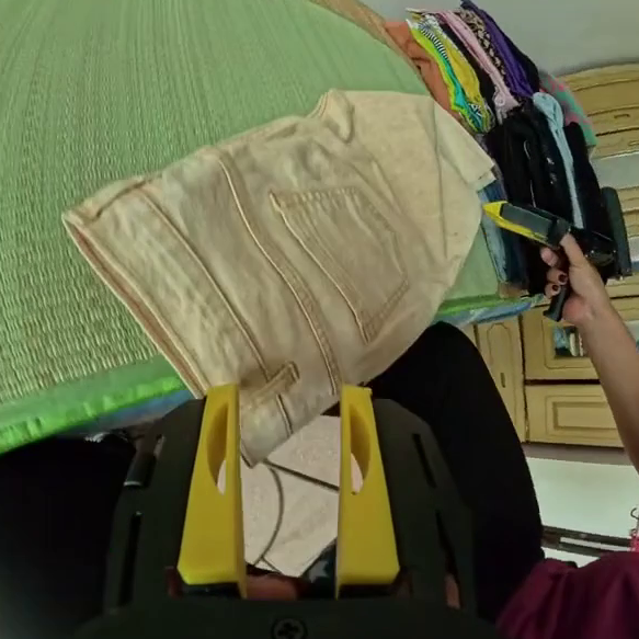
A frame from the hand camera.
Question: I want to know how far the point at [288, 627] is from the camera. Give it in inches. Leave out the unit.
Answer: 1.4

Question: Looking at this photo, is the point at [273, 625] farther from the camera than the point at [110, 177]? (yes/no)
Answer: No.

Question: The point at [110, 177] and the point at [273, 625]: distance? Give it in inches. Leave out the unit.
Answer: 16.9

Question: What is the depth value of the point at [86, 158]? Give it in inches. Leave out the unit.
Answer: 11.3

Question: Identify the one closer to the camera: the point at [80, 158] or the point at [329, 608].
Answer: point at [329, 608]

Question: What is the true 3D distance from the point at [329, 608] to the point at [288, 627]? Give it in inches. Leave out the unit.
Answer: 0.3

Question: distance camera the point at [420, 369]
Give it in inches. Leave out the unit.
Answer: 23.7

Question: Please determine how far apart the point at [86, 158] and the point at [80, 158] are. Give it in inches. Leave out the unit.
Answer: 0.3

